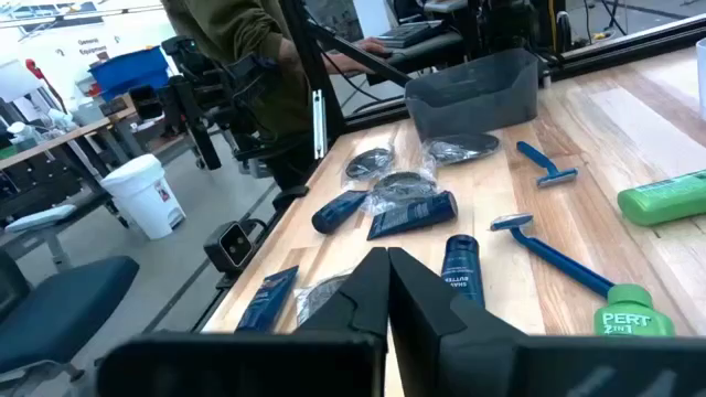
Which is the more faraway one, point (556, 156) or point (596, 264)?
point (556, 156)
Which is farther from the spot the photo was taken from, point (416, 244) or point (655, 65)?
point (655, 65)
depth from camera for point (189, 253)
~95.9 inches
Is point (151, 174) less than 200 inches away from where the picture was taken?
yes
